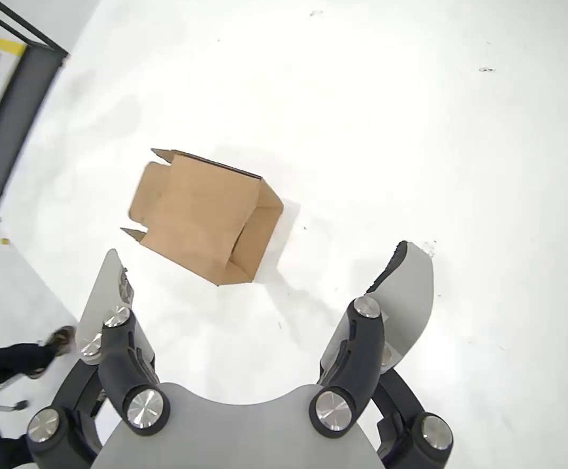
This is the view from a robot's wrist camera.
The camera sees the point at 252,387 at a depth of 0.244m.
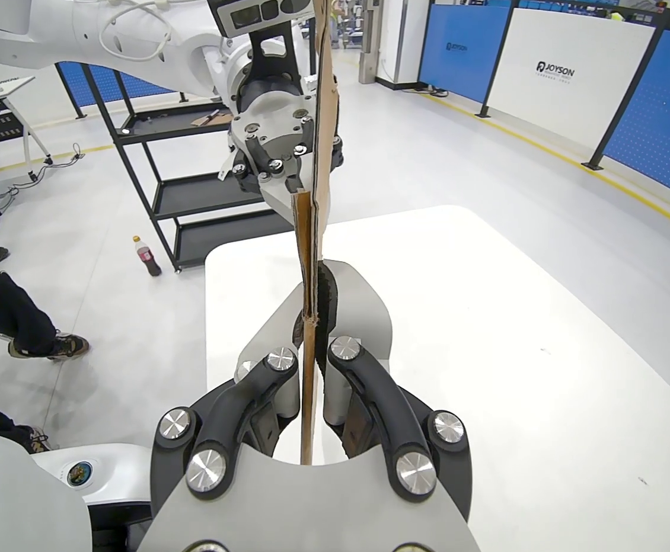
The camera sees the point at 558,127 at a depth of 2.684m.
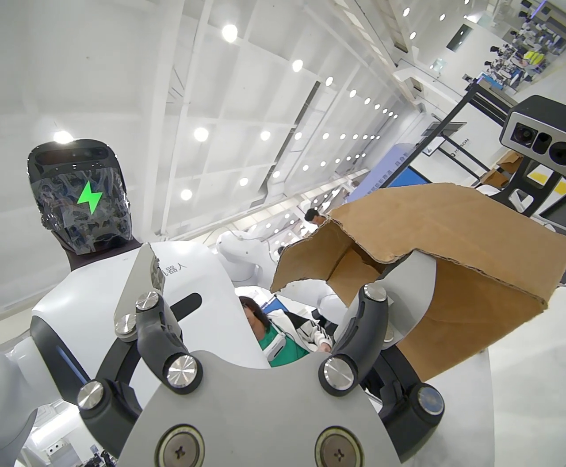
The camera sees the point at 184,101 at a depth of 2.951m.
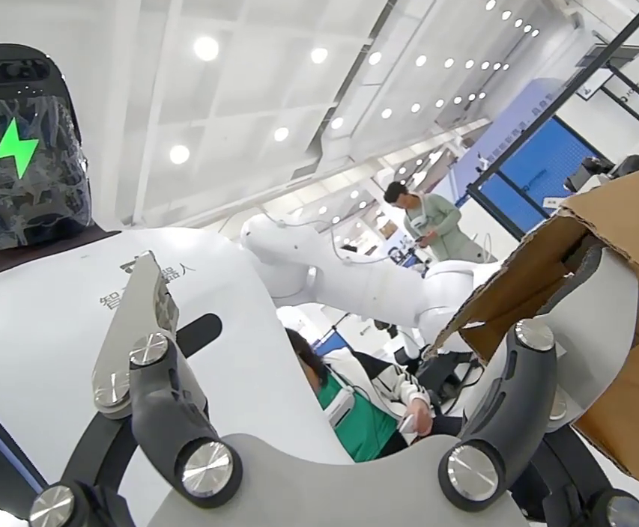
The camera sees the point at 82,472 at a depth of 0.081m.
